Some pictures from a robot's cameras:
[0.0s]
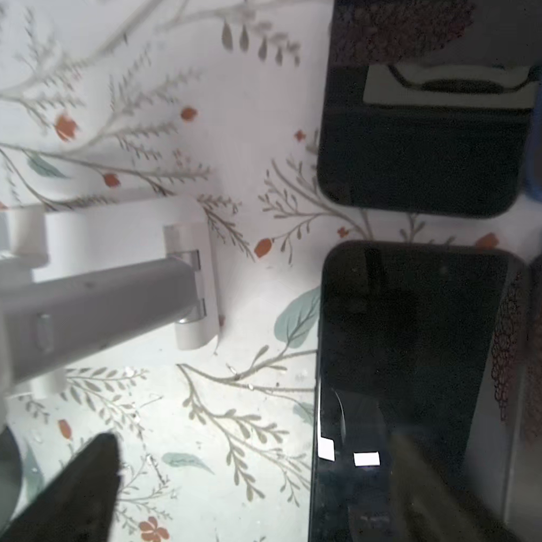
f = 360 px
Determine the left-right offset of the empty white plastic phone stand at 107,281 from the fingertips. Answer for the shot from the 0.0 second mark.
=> Left: 0.041 m.
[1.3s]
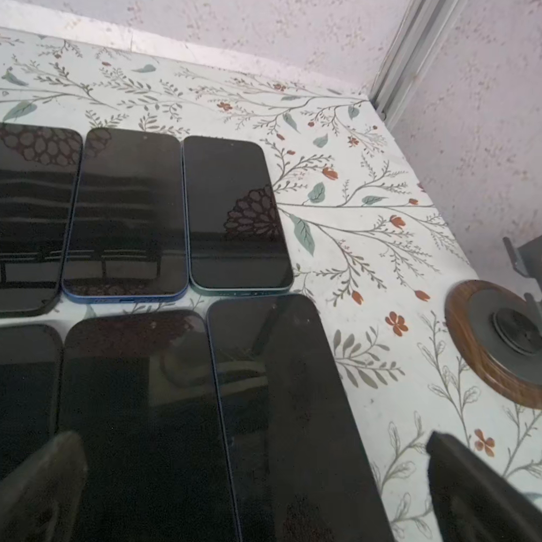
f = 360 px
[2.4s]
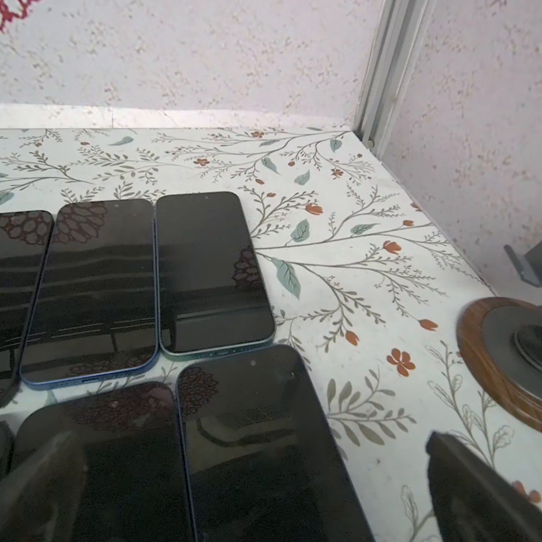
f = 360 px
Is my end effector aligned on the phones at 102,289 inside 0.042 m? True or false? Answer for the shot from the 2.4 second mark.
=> False.
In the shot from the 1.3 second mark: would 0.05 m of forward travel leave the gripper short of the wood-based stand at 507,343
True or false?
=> True.
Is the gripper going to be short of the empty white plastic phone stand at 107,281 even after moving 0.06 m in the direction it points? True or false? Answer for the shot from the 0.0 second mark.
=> False.
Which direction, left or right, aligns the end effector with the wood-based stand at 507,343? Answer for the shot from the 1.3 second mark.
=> Right.
